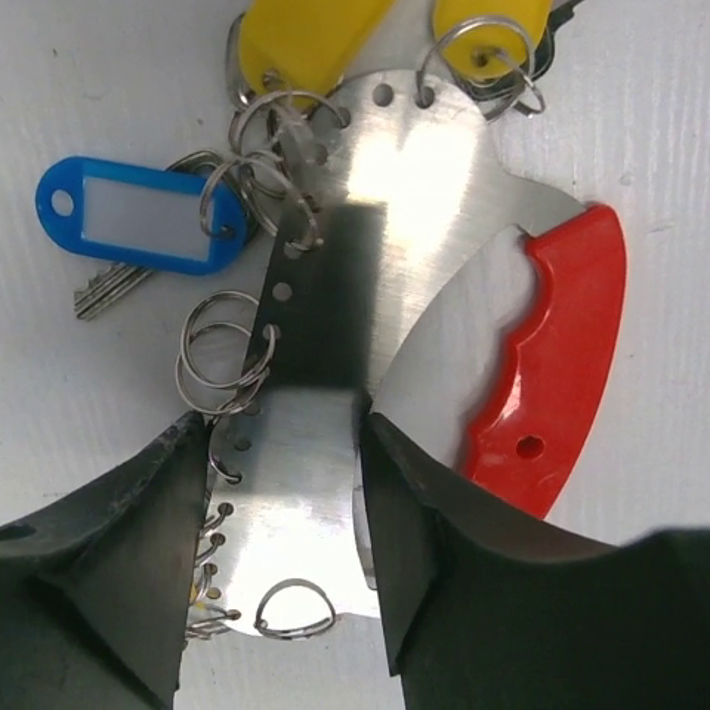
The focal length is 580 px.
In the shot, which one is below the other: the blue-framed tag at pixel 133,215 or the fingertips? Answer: The fingertips
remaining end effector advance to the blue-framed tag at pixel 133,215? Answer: 1.1 in
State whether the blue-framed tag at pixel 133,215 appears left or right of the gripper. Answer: Left
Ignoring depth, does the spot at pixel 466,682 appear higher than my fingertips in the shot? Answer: No
